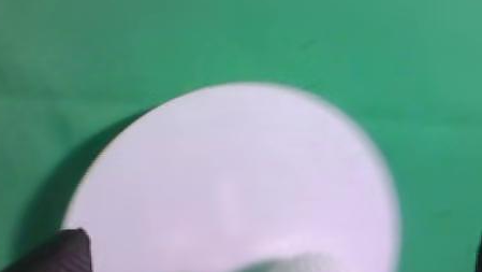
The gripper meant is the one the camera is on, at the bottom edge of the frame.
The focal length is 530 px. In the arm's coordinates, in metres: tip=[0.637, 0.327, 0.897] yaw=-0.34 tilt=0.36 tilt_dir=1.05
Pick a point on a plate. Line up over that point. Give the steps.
Plate: at (225, 215)
Spot straight below the gripper: (271, 214)
Offset right in the picture: about -0.017 m
Offset up in the picture: about -0.001 m
Picture right, in the arm's axes = (cos(yaw), sin(yaw)) = (cos(-0.34), sin(-0.34)) = (0.943, -0.333)
Picture up, in the arm's axes = (-sin(yaw), cos(yaw)) = (0.333, 0.943)
Move = offset right * picture right + offset up * picture up = -0.017 * (0.943, -0.333) + (-0.001) * (0.333, 0.943) = (-0.016, 0.005) m
Target = tip + move = (0.637, 0.327) + (-0.016, 0.005) = (0.621, 0.332) m
Distance to move = sqrt((-0.016)^2 + 0.005^2) = 0.017 m
Already lined up (within 0.02 m)? 0.017 < 0.02, so yes
